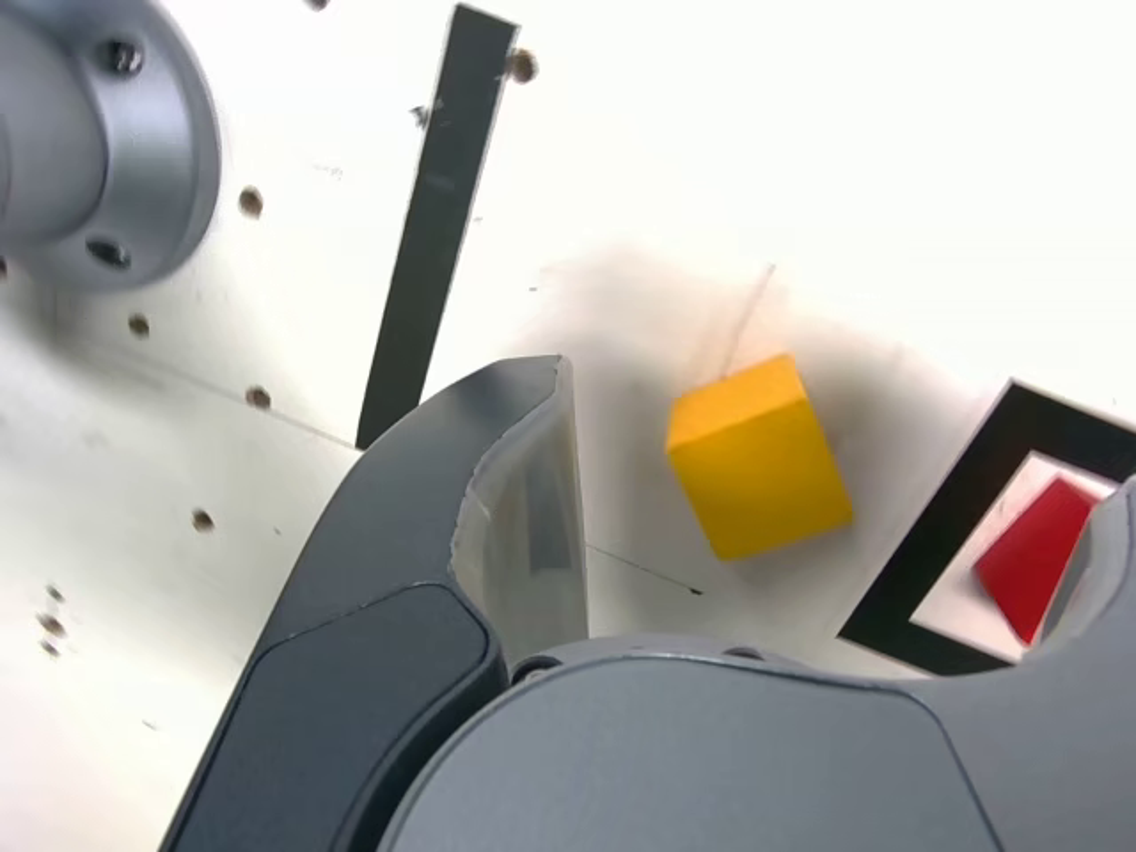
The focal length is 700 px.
How about the yellow cube @ 758,455, does it exceed 20 mm across? Yes or no?
yes
Estimate the camera's range to the yellow cube @ 758,455. Measure in millimetres. No need to be exact.
185 mm
Estimate how far the red cube @ 1033,556 lies from the yellow cube @ 758,455 in the physical scene. Measure in millimetres. No need to be exact.
110 mm
